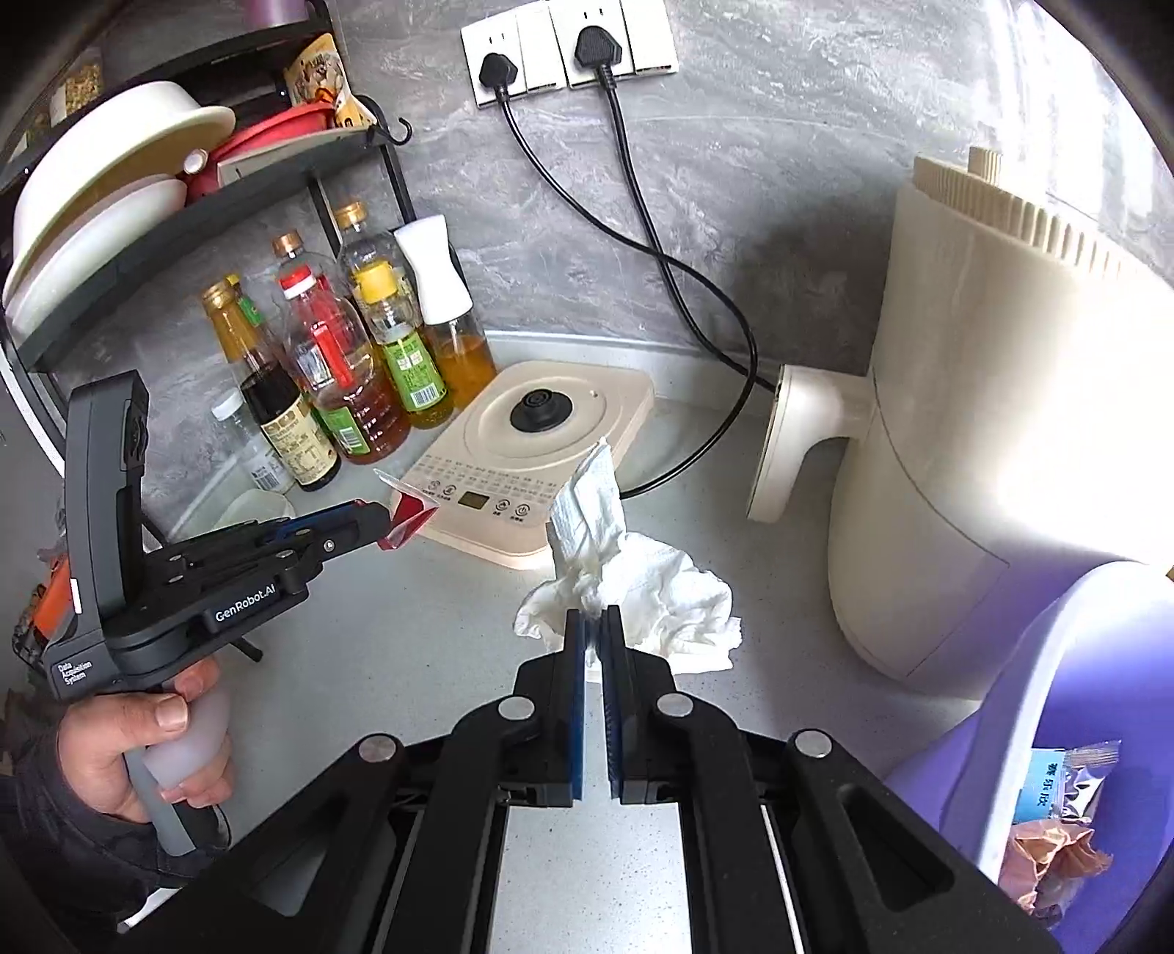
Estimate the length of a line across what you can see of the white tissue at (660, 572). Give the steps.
Physical size ≈ 6.4 cm
Edges: (547, 535), (730, 595)
Size in the image = √((730 − 547)² + (595 − 535)²) = 193 px
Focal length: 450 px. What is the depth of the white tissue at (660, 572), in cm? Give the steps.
Depth = focal length × physical size ÷ size in the image = 450 × 6.4 ÷ 193 = 14.9 cm
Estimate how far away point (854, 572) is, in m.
0.21
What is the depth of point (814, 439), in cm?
22.0
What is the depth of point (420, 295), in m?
0.38
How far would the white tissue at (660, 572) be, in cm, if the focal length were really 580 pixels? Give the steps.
Depth = focal length × physical size ÷ size in the image = 580 × 6.4 ÷ 193 = 19.2 cm
